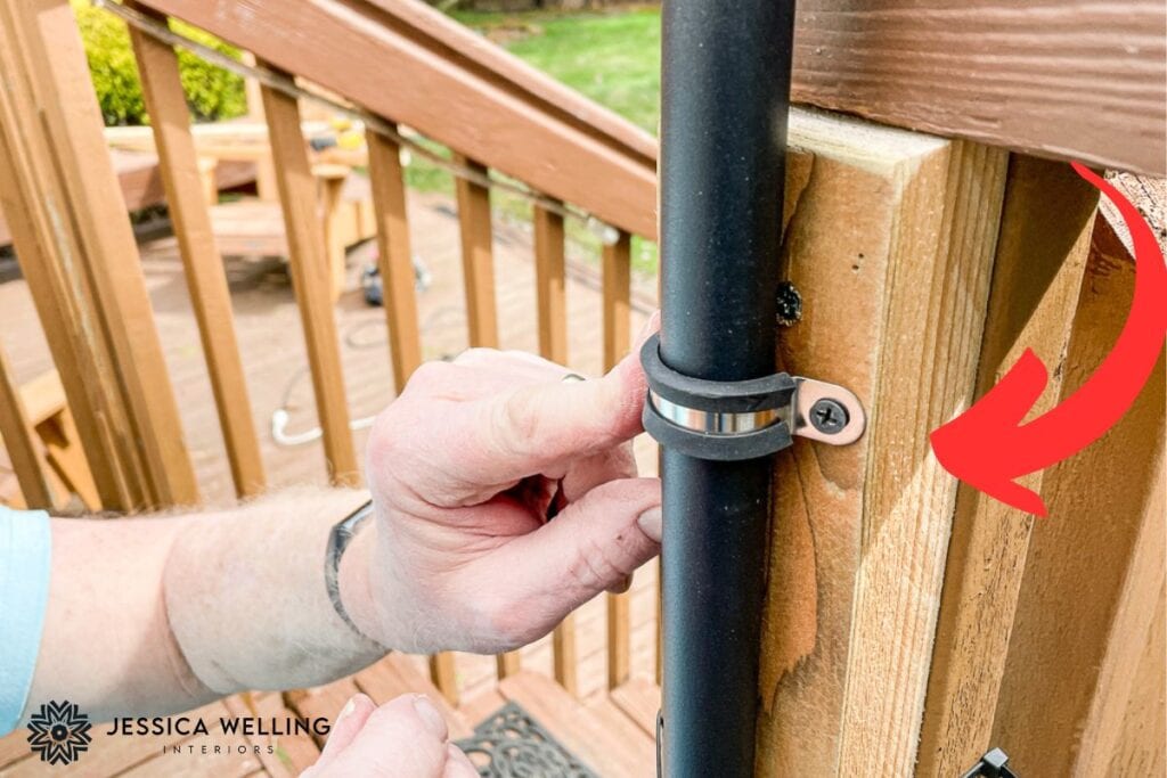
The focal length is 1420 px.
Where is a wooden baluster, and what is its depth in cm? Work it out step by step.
Pixel: (476, 294)
Opposite edges: (467, 158), (499, 677)
Size in pixels = √((499 − 467)² + (677 − 158)²) = 520 px
Physical size ≈ 70.0 cm
Depth = focal length × physical size ÷ size in pixels = 1420 × 70.0 ÷ 520 = 191.2 cm
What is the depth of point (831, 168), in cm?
98.0
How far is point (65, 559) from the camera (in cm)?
160.3
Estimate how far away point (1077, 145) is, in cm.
93.3
